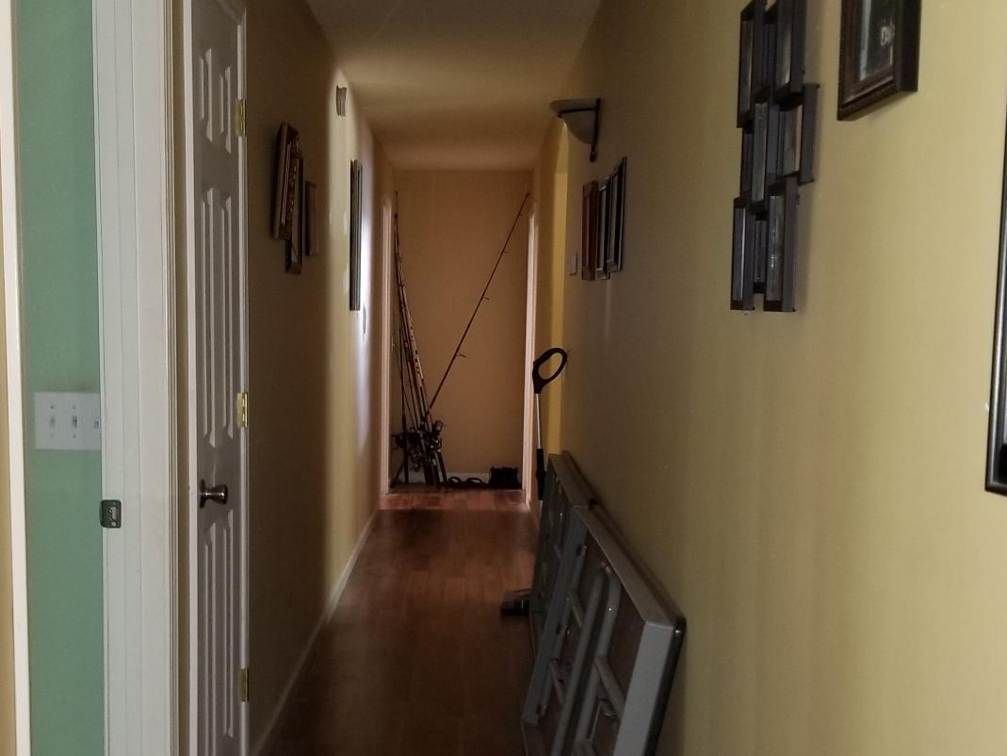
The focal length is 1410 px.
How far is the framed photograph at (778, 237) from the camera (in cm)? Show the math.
Edge pixels: (783, 181), (778, 312)
Real size ≈ 18.4 cm
Size in the image = √((783 − 778)² + (312 − 181)²) = 131 px
Depth = focal length × real size ÷ size in the image = 1410 × 18.4 ÷ 131 = 198.0 cm
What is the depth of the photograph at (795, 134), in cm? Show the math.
Edge pixels: (805, 83), (800, 186)
Real size ≈ 13.9 cm
Size in the image = √((805 − 800)² + (186 − 83)²) = 103 px
Depth = focal length × real size ÷ size in the image = 1410 × 13.9 ÷ 103 = 190.3 cm
